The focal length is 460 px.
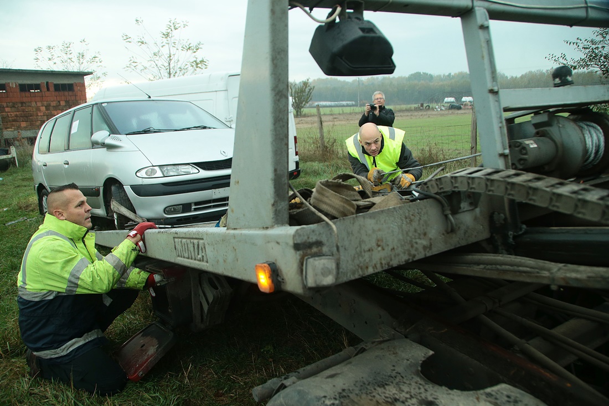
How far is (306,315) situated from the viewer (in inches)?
143

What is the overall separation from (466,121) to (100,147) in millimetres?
4218

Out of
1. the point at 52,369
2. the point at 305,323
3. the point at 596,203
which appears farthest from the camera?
the point at 305,323

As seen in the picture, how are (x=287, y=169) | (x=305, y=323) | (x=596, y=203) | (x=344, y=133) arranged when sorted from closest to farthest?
(x=596, y=203), (x=287, y=169), (x=305, y=323), (x=344, y=133)

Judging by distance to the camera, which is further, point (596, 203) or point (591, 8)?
point (591, 8)

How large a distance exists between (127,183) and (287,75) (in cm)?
337

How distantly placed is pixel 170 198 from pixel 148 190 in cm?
21

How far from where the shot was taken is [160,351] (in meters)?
3.03

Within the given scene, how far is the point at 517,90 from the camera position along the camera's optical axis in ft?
6.29

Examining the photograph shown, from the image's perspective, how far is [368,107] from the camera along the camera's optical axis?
3027mm

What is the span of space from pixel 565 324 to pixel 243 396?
1815mm

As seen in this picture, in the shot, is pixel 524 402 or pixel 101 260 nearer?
pixel 524 402

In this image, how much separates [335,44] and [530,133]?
39.8 inches

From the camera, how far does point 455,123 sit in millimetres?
2650

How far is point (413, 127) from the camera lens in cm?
367

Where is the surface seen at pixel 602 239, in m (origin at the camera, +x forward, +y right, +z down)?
(1.71, 1.10, 0.14)

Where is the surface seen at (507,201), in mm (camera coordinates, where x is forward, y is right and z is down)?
(1966, 863, -5)

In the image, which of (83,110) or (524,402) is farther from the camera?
(83,110)

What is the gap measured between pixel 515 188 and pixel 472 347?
797mm

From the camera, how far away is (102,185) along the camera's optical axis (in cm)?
500

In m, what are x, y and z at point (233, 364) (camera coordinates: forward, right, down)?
(3.13, -0.48, 1.09)

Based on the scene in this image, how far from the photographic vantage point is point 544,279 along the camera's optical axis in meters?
1.55

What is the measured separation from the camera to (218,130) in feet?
18.4
